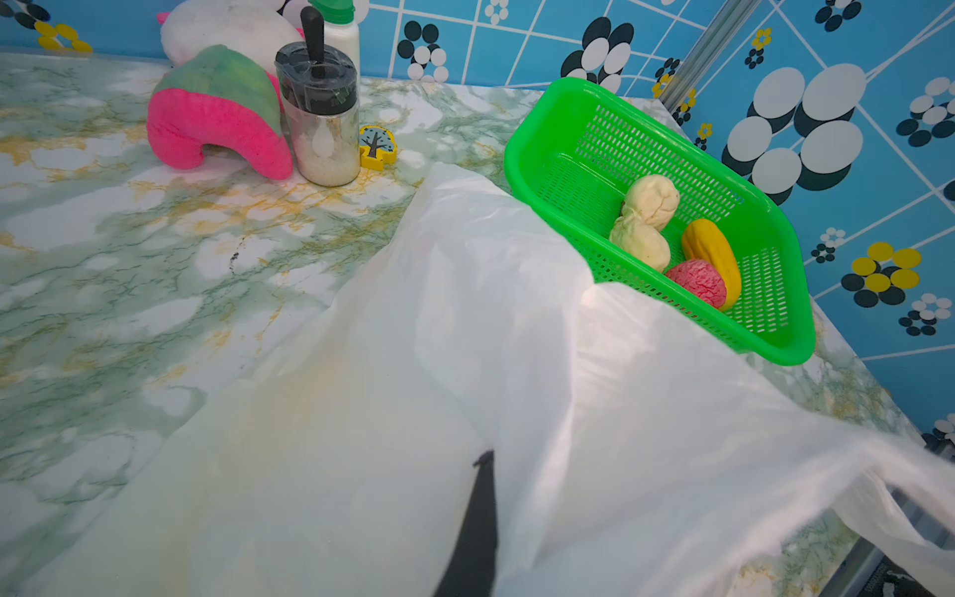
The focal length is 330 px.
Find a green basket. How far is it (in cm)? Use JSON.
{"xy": [585, 144], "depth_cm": 50.7}
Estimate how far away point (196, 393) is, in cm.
24.6
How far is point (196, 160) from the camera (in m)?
0.318
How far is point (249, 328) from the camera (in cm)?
27.7
